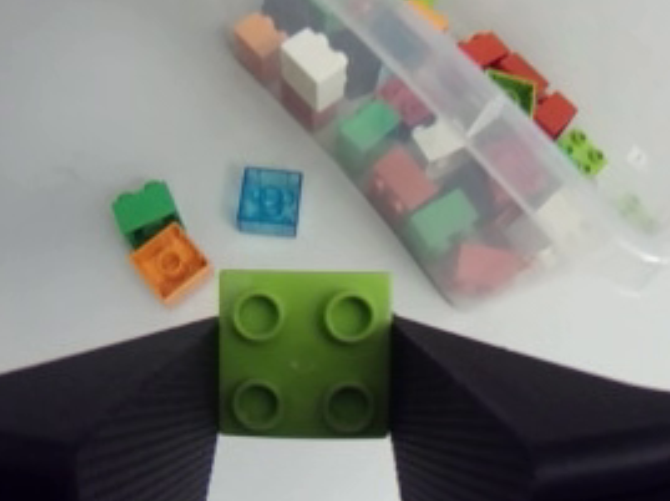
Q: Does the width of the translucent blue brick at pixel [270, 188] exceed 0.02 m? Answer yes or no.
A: Yes
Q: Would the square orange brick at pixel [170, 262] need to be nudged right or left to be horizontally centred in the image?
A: Right
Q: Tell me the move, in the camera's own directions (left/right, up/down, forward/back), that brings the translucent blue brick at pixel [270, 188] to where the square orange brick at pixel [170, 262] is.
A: 0.052 m left / 0.040 m down / 0.012 m back
